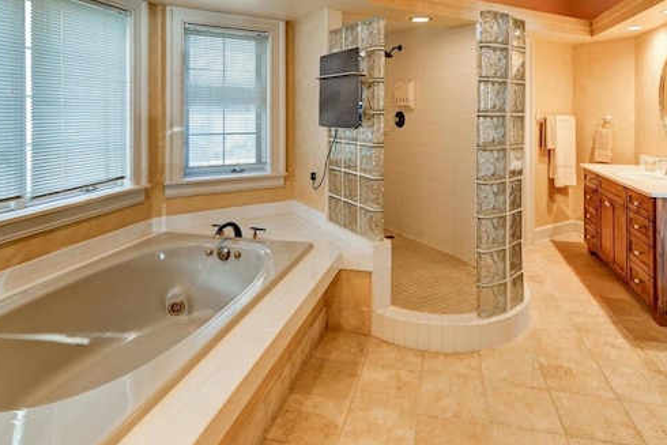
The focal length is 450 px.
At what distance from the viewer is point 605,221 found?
393cm

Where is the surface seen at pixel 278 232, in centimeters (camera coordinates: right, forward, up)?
(-39, 323, -6)

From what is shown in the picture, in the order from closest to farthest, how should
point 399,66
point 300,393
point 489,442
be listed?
1. point 489,442
2. point 300,393
3. point 399,66

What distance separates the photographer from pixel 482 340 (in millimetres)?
2743

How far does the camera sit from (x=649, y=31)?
13.5 feet

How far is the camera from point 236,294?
2.77 m

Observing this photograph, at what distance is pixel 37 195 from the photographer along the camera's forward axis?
92.6 inches

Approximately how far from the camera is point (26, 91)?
2.22 m

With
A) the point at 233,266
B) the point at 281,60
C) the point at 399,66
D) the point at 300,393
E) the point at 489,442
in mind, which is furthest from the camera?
the point at 399,66

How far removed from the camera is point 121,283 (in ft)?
8.58

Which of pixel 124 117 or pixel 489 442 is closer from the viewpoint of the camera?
pixel 489 442

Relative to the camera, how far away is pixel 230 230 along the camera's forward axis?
3208 mm

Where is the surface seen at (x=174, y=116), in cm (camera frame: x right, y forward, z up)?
(-111, 319, 75)

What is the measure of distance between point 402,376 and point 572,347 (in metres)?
1.13

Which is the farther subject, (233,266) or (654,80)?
(654,80)

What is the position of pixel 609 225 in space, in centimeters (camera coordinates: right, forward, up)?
(239, 384, -2)

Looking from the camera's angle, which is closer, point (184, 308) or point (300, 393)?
point (300, 393)

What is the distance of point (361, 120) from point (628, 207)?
7.41ft

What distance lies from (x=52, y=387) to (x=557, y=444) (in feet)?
7.33

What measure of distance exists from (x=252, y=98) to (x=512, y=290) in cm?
234

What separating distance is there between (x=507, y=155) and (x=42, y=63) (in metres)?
2.55

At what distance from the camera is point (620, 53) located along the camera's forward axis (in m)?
4.54

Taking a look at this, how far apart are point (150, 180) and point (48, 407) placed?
82.6 inches
